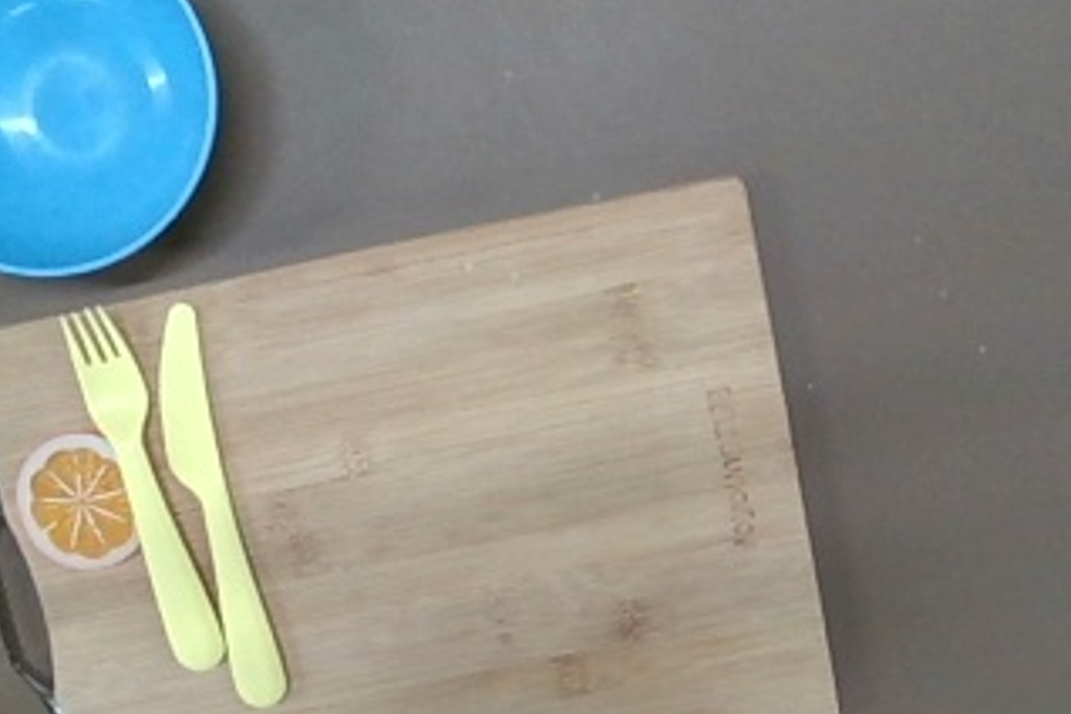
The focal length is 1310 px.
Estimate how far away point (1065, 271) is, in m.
0.546
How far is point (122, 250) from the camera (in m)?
0.494
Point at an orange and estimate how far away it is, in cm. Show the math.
Location: (75, 513)
Opposite edges: (57, 440), (89, 567)
Span in pixels = √((89 − 57)² + (567 − 440)²) = 131 px
Real span ≈ 5.5 cm
Depth = focal length × real span ÷ span in pixels = 1310 × 5.5 ÷ 131 = 55.0 cm
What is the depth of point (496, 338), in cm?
53.6
